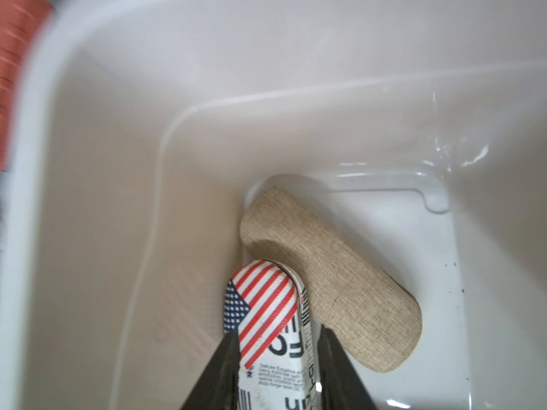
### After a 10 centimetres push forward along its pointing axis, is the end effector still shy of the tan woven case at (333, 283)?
no

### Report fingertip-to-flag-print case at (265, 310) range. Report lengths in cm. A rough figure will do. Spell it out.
eight centimetres

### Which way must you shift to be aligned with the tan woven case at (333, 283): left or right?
right

